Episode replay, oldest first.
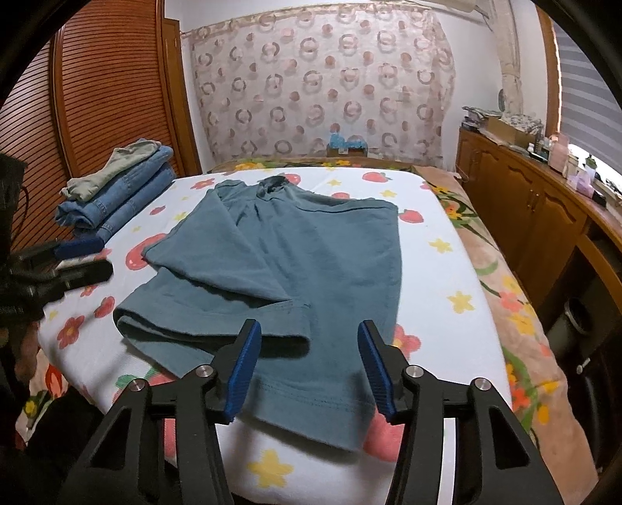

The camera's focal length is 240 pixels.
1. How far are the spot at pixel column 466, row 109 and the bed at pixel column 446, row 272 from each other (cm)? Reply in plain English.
Roughly 214.4cm.
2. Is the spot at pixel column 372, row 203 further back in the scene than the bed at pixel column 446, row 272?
Yes.
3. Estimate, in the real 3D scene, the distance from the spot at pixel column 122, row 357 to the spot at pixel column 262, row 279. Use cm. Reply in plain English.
About 15.3cm.
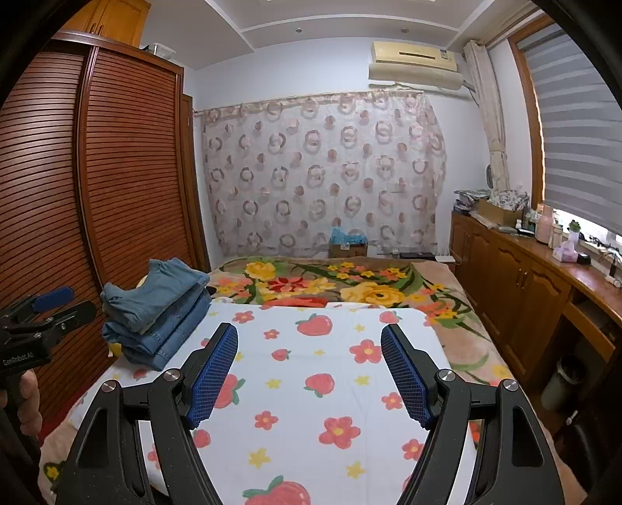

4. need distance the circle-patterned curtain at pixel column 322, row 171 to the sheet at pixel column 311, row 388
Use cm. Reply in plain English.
Around 201.1cm, point to point.
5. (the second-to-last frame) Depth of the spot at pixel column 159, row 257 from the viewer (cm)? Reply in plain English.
Its depth is about 25.7cm.
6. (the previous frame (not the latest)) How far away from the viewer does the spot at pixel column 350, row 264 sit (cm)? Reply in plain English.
Depth: 22.4cm.
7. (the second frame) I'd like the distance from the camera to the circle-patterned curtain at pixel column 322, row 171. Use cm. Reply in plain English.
I'd say 207.5cm.
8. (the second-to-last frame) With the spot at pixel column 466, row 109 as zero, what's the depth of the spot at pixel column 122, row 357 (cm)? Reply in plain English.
I'd say -123.8cm.
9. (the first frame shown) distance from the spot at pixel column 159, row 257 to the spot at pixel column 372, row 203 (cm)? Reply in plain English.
I get 27.8cm.
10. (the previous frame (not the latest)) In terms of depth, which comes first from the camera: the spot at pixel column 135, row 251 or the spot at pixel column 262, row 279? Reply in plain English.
It looks like the spot at pixel column 262, row 279 is nearer.
